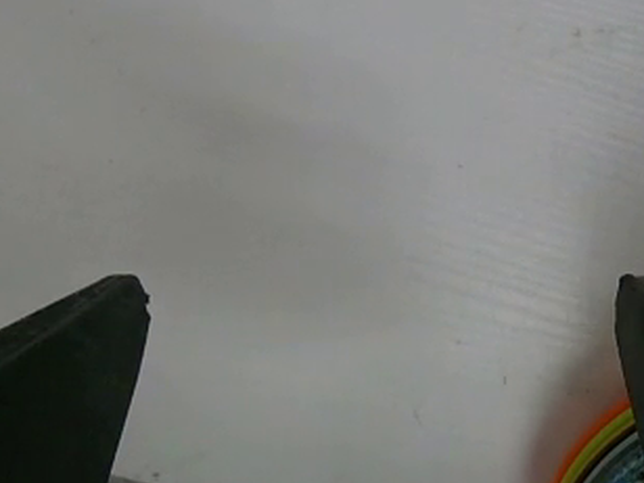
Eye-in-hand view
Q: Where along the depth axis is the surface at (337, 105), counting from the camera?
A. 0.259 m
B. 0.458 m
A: A
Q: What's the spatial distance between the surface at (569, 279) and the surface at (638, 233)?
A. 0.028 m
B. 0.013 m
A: A
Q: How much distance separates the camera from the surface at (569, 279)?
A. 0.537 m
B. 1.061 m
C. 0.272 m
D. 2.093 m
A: C
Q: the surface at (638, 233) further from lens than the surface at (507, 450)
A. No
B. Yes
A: A
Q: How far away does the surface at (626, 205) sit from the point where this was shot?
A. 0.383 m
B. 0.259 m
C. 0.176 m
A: B
